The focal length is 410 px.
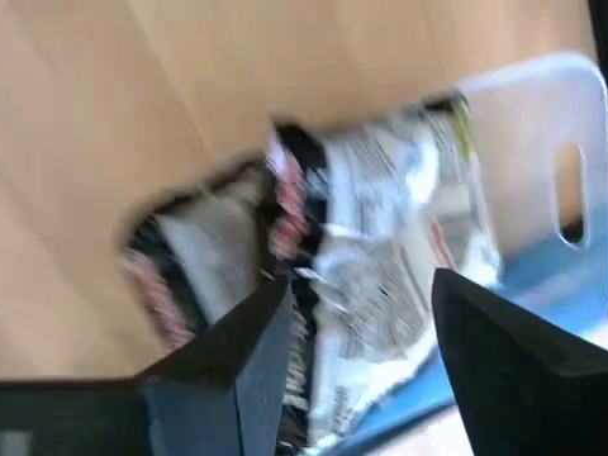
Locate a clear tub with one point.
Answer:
(545,114)

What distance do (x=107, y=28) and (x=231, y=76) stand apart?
5.8cm

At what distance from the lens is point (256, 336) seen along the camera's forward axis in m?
0.071

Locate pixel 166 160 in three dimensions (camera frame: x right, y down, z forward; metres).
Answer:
(-0.069, -0.034, 0.209)

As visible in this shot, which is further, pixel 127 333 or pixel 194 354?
pixel 127 333

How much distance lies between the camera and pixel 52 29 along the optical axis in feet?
0.601

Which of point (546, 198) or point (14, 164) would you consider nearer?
point (14, 164)

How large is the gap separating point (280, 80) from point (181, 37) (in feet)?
0.166

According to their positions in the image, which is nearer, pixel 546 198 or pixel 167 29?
pixel 167 29

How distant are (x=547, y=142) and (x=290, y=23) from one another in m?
0.177

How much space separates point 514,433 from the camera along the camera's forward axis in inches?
2.63

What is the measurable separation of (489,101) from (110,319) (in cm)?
24.8

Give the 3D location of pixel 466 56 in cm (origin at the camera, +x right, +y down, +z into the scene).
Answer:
(9.3, -9.8, 23.1)

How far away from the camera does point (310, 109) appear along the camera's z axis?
0.218 meters

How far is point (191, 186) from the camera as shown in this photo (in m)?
0.214

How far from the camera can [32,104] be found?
0.189 m

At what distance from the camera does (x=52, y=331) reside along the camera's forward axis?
0.218 m

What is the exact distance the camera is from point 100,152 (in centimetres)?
20.1
